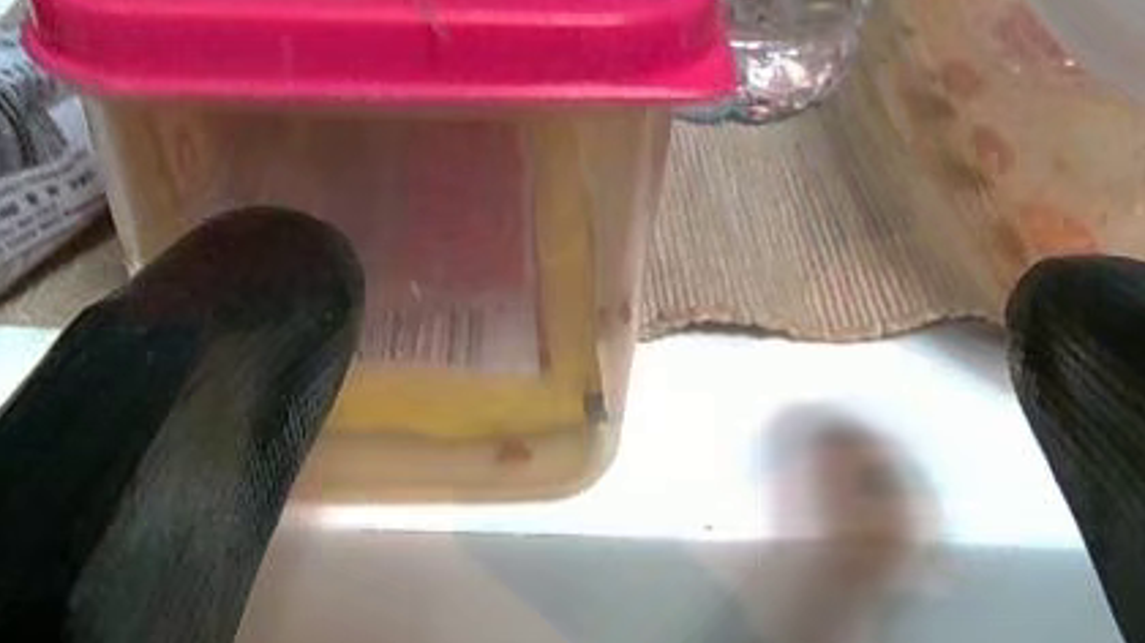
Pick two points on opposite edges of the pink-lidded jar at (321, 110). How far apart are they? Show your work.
Actual span ≈ 5.9 cm
Edge pixels: (87, 98), (667, 128)
Span in pixels = √((667 - 87)² + (128 - 98)²) = 581 px
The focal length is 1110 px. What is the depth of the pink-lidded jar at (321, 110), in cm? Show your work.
Depth = focal length · actual span / span in pixels = 1110 · 5.9 / 581 = 11.3 cm
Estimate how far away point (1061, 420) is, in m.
0.093
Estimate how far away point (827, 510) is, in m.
0.142
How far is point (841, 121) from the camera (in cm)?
20.3
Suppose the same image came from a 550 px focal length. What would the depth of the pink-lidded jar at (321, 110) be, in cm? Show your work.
Depth = focal length · actual span / span in pixels = 550 · 5.9 / 581 = 5.6 cm
